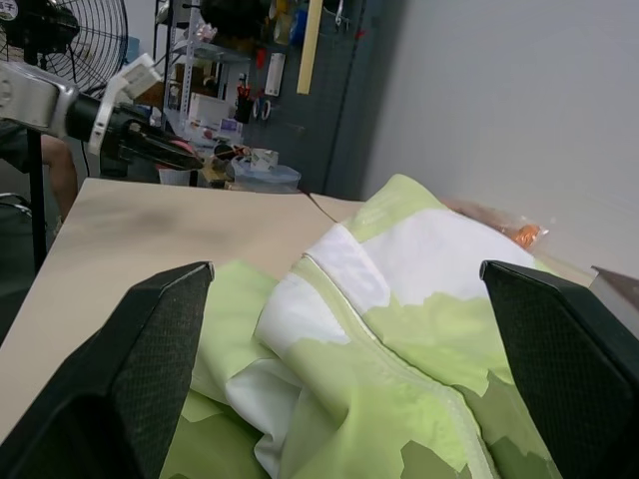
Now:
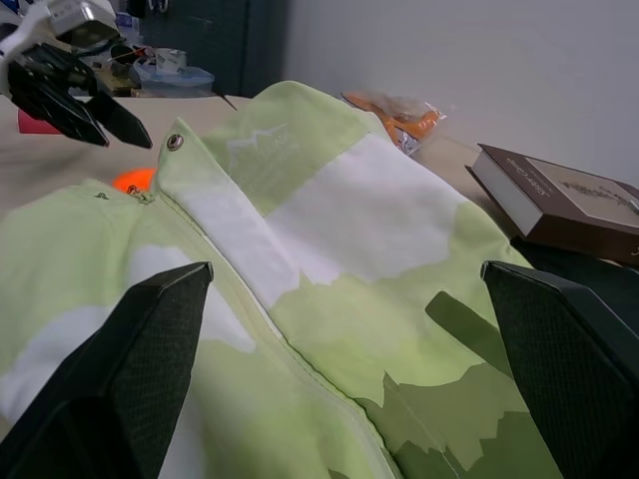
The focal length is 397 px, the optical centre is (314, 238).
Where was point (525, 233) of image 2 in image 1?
out of view
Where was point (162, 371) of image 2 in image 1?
on the gripper
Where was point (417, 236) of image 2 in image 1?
hidden
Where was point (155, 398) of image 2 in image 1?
on the gripper
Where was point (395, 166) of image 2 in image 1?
hidden
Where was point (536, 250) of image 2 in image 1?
out of view
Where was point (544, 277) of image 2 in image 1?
on the gripper
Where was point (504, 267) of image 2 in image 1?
on the gripper
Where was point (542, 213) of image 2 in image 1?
out of view
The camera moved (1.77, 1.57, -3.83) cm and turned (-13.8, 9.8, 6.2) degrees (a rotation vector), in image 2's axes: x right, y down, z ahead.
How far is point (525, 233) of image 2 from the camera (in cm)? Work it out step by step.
Match in image 1: out of view, so can't triangulate
Depth by eye ~ 42.7 cm
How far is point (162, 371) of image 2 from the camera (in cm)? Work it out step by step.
Match in image 1: it moves with the camera, so can't triangulate
Depth by eye ~ 7.1 cm
